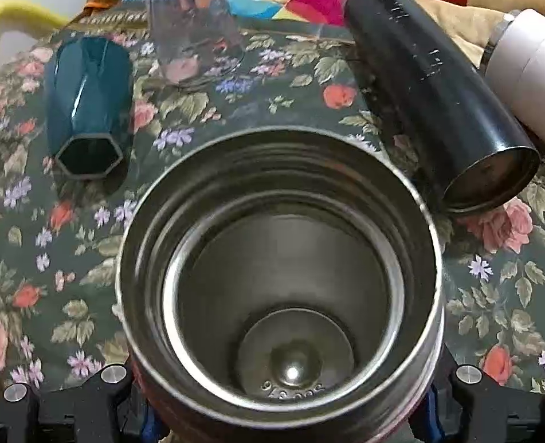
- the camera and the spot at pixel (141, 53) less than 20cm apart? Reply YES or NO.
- NO
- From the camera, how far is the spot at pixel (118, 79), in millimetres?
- around 207mm
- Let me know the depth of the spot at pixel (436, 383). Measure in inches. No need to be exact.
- around 3in
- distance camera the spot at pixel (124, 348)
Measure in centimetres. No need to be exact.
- around 16cm
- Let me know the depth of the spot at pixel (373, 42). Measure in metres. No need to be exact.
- around 0.21m
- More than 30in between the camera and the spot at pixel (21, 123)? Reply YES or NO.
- NO
